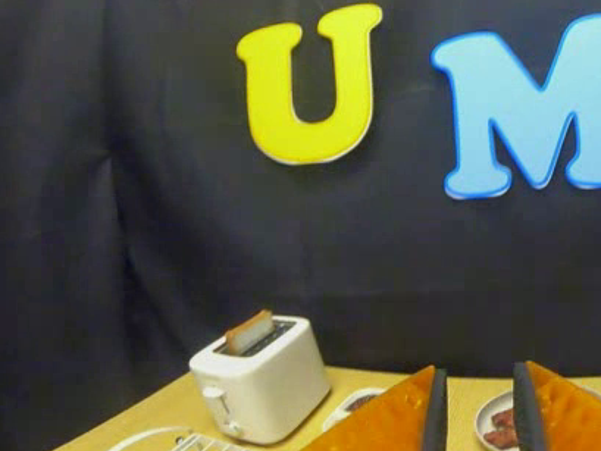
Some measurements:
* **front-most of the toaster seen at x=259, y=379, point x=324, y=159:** toaster seen at x=259, y=379
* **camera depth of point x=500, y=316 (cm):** 73.7
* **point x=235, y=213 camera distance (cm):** 97.4
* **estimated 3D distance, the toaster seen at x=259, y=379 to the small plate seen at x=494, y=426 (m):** 0.327
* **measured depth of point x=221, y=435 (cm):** 71.3
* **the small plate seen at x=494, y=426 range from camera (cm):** 57.0
